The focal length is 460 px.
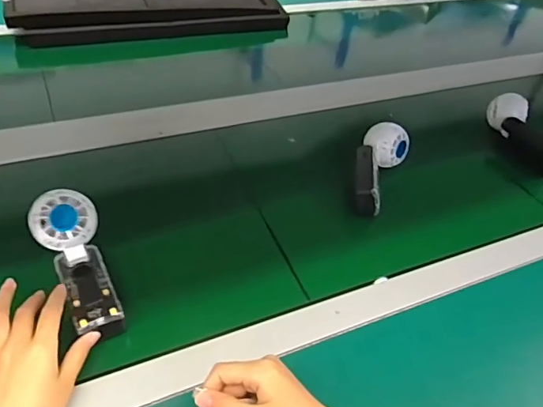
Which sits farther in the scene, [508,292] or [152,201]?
[152,201]

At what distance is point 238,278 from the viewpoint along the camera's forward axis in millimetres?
538

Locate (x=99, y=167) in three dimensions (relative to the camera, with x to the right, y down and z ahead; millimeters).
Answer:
(-276, -58, 736)

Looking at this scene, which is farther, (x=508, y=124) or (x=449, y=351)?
(x=508, y=124)

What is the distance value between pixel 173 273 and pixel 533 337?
400mm

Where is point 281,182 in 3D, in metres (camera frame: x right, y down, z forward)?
(0.016, -0.035, 0.765)

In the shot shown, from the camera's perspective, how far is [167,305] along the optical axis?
51.2 cm

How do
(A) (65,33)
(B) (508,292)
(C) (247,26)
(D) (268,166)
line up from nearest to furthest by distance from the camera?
1. (B) (508,292)
2. (D) (268,166)
3. (A) (65,33)
4. (C) (247,26)

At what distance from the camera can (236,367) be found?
365 millimetres

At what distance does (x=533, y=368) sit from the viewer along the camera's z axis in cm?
45.8

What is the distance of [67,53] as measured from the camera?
97.6 centimetres

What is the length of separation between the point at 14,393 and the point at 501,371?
44.2 cm

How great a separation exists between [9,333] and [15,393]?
5.5cm

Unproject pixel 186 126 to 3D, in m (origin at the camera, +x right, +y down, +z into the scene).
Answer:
(-0.134, -0.119, 0.717)

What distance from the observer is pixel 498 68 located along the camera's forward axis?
1.43 m

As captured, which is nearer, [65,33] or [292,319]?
[292,319]

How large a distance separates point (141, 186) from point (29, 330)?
1.286ft

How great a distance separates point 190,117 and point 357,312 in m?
0.40

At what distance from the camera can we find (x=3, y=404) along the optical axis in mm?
352

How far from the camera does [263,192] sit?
0.76 m

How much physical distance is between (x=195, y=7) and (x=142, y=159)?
0.46m

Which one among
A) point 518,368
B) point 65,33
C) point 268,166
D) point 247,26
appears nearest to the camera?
point 518,368

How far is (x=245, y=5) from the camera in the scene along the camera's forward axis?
1.04 metres
